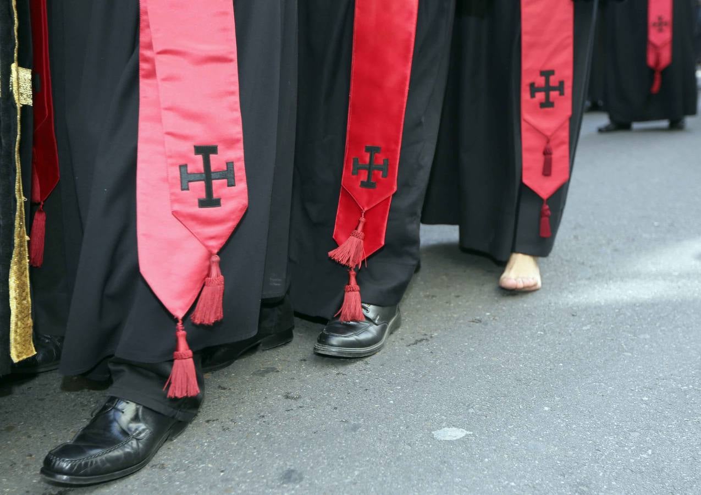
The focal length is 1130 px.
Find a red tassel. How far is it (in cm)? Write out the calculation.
Location: (182, 369)
Edges: (181, 319), (182, 397)
Span in pixels = √((182 - 181)² + (397 - 319)²) = 78 px
Actual span ≈ 10.8 cm
Depth = focal length × actual span / span in pixels = 1130 × 10.8 / 78 = 156.5 cm
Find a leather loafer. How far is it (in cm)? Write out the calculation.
Location: (111, 444)
Edges: (43, 475), (186, 422)
Span in pixels = √((186 - 43)² + (475 - 422)²) = 153 px
Actual span ≈ 21.4 cm
Depth = focal length × actual span / span in pixels = 1130 × 21.4 / 153 = 158.1 cm
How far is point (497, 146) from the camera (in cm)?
229.0
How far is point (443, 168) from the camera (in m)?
2.37
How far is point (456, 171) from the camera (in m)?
2.37
